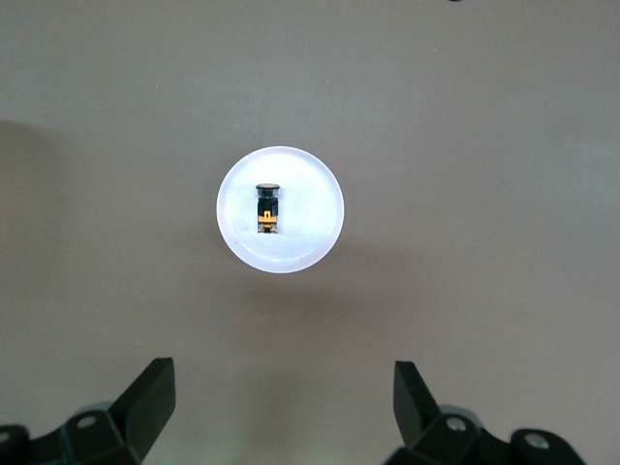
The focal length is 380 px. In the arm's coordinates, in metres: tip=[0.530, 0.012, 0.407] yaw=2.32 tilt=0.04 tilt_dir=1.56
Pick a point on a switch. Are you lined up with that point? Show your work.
Switch: pixel (266, 207)
Going straight down, the gripper lands at: (294, 234)
Offset right in the picture ≈ -0.038 m
Offset up in the picture ≈ 0.043 m
Picture right, in the arm's axes = (cos(yaw), sin(yaw)) = (cos(2.32), sin(2.32)) = (-0.681, 0.732)
Picture up, in the arm's axes = (-sin(yaw), cos(yaw)) = (-0.732, -0.681)
Move = offset right × picture right + offset up × picture up = -0.038 × (-0.681, 0.732) + 0.043 × (-0.732, -0.681) = (-0.006, -0.057) m
New position = tip + move = (0.530, 0.012) + (-0.006, -0.057) = (0.524, -0.045) m
Distance to move = √((-0.006)² + (-0.057)²) = 0.057 m
Lined up (within 0.02 m)? 0.057 ≥ 0.02, so no
